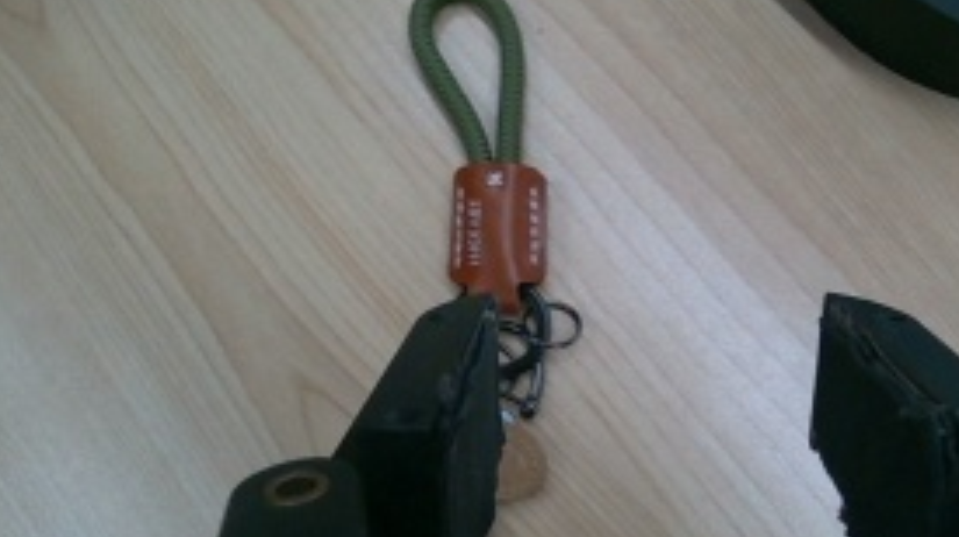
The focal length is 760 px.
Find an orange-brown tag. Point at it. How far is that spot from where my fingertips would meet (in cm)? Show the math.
Where the fingertips would meet: at (655, 353), depth ≈ 11.2 cm
Orange-brown tag: at (496, 263), depth ≈ 19.8 cm
Ahead = object depth - fingertip depth = 19.8 - 11.2 = 8.6 cm
Right of the fingertips ≈ -3.4 cm
Down from the fingertips ≈ -1.9 cm
Total distance = √(ahead² + right² + down²) = √(8.6² + (-3.4)² + (-1.9)²) = 9.4 cm
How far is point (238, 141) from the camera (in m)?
0.22
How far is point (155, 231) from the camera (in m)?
0.21
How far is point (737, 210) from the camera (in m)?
0.21
